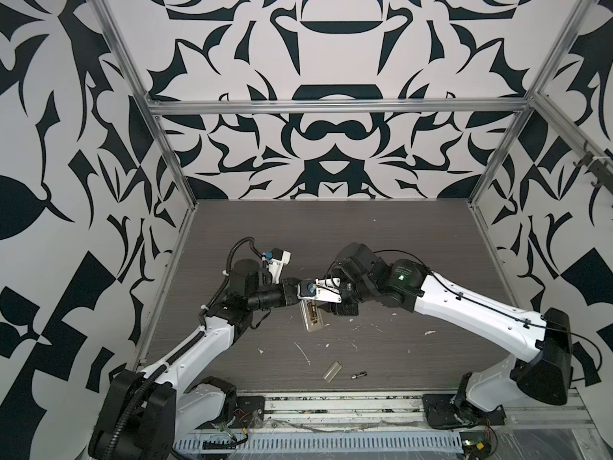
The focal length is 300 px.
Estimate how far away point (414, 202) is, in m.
1.243
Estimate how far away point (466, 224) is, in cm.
119.5
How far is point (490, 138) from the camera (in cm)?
105.5
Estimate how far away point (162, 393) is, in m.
0.414
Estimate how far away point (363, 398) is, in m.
0.786
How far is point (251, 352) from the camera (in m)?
0.857
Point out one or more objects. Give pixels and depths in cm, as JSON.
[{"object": "small green circuit board", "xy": [476, 446], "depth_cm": 71.4}, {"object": "aluminium base rail", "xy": [307, 410], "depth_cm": 76.5}, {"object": "white slotted cable duct", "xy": [212, 440], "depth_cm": 73.8}]
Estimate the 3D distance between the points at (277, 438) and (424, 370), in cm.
41.8
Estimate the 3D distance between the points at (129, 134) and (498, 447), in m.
1.278
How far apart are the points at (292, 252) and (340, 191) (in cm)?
54.1
